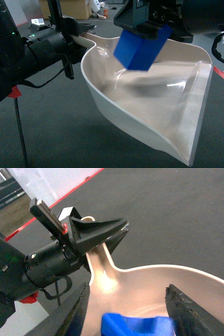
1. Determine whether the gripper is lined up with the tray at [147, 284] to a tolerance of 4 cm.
Nope.
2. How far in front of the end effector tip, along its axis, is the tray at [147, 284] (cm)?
~5.6 cm.
